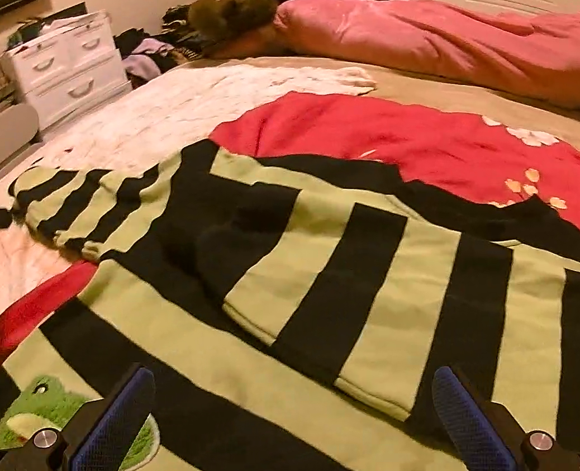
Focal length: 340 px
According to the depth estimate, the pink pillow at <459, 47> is 0.55 m from the camera.
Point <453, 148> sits 0.33 m from the camera.
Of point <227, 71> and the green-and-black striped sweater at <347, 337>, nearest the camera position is the green-and-black striped sweater at <347, 337>.
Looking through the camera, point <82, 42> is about 1.20 m away.
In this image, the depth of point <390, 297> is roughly 0.20 m.
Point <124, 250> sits 0.27 m from the camera.
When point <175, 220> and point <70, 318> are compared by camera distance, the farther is point <175, 220>.
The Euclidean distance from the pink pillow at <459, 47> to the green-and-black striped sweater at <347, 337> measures 0.65 m.
